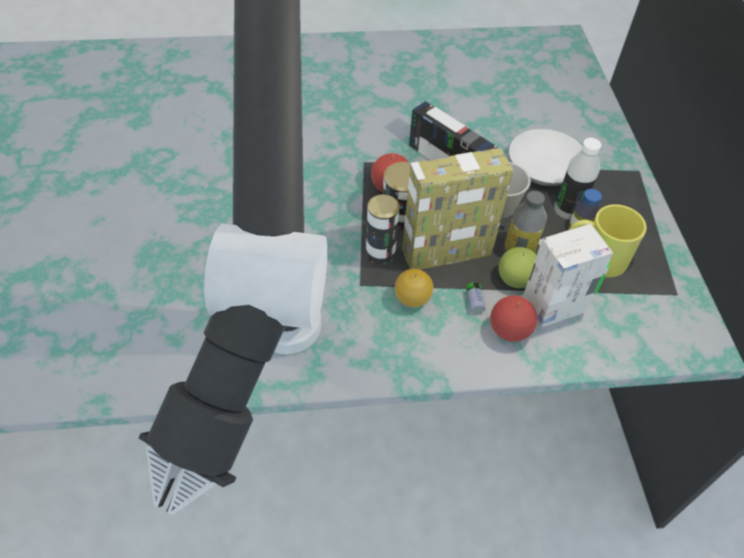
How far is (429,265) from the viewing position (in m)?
1.272

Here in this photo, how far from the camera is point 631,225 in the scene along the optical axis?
1.265 metres

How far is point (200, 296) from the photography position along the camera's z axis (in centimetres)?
122.6

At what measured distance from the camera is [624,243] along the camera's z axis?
3.946ft

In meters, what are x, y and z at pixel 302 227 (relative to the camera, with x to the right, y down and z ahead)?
(-0.063, -0.047, 0.642)

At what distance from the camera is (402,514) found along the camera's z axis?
5.991ft

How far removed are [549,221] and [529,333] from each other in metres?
0.298

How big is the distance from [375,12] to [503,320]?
245.0cm

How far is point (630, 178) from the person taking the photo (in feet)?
4.713

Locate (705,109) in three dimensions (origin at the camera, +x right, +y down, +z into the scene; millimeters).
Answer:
(703, -358, 1488)

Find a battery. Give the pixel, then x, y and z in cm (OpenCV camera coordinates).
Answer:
(475, 298), at (17.8, 3.3, 121.1)

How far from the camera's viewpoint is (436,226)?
1189 mm

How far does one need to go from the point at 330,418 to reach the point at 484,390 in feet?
3.039

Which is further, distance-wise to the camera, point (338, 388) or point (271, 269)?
point (338, 388)

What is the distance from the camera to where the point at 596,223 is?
4.026 feet

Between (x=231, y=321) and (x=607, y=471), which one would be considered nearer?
(x=231, y=321)

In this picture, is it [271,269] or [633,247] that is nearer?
[271,269]

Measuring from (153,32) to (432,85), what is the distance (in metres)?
1.940

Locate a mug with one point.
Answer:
(620, 229)
